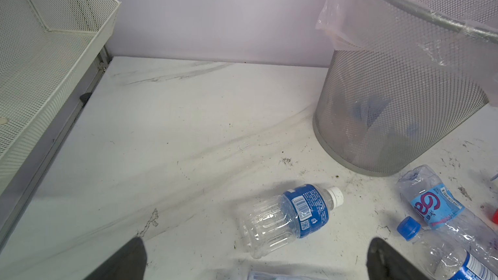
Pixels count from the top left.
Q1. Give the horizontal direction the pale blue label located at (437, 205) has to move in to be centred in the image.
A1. left

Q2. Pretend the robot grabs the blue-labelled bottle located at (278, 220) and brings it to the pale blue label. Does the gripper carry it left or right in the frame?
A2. right

